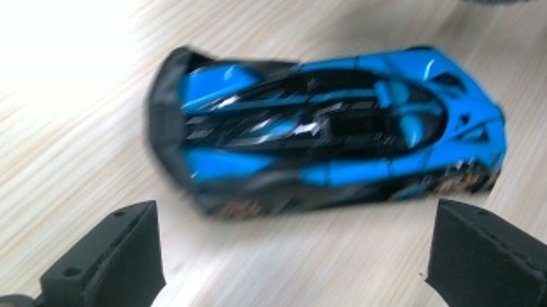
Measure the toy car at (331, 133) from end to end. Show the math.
Real span ≈ 14.4 cm
Edges: (150, 133), (503, 133)
Apparent span = 503 − 150 = 353 px
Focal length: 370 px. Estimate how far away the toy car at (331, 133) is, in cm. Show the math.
Distance = focal length × real span ÷ apparent span = 370 × 14.4 ÷ 353 = 15.1 cm
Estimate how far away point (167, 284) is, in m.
0.144
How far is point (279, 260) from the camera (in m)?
0.150
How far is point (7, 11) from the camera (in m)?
0.205
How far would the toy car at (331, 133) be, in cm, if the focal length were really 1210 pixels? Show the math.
Distance = focal length × real span ÷ apparent span = 1210 × 14.4 ÷ 353 = 49.4 cm
